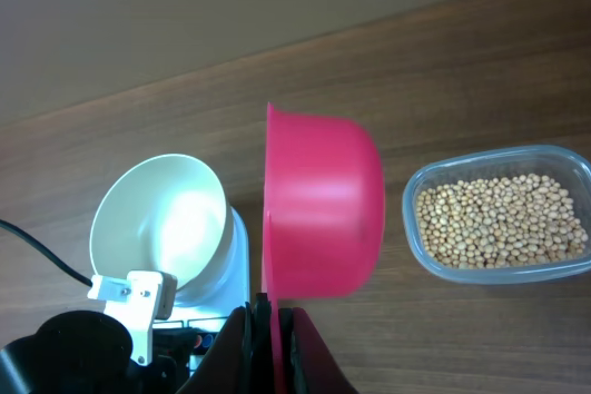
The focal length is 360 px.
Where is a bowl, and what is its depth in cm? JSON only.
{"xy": [552, 160], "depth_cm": 33.1}
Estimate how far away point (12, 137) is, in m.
0.70
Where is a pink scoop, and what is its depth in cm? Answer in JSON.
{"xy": [322, 219], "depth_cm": 11.4}
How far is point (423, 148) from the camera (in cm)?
44.0
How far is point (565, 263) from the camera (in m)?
0.29
